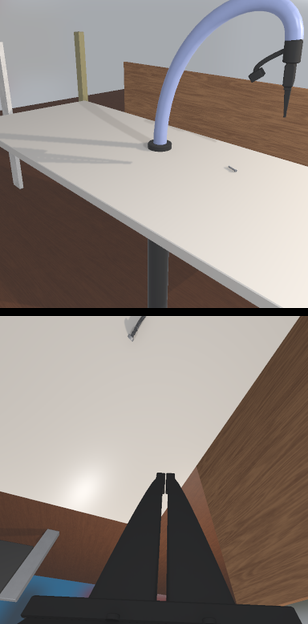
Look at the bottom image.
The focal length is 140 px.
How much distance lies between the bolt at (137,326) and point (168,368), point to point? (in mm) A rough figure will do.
Around 68 mm, point to point.
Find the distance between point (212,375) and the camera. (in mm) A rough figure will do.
Point (212,375) sits about 230 mm away.
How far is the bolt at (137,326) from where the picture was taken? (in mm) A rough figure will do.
I'd say 199 mm.
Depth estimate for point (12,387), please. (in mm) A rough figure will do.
Somewhere near 273 mm.
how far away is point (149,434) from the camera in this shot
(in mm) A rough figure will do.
The camera is 304 mm from point (149,434).
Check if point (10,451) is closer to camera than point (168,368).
no
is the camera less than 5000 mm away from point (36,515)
yes
